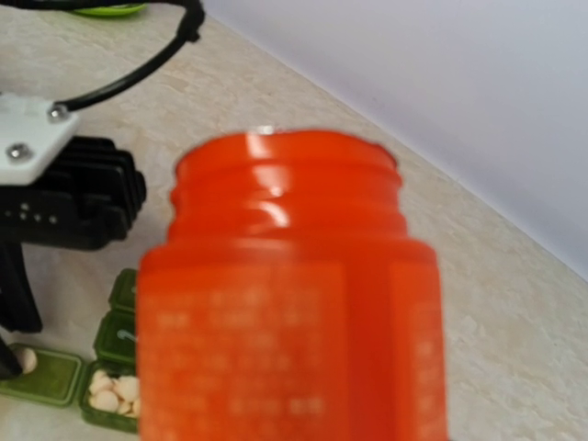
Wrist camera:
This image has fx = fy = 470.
In this photo, of the spot at (476, 385) and the spot at (578, 211), the more distant one is the spot at (578, 211).
Along the camera's viewing axis, the spot at (116, 301) is 24.1 centimeters out.
The spot at (454, 56) has a depth from the camera of 51.9 centimeters.
Weighing the spot at (578, 130) against the spot at (73, 412) for camera distance, the nearer is the spot at (73, 412).
The spot at (514, 369) is at a depth of 33.9 centimeters.
The estimated distance from the spot at (578, 130) to the spot at (578, 211) is 9.5 centimeters.
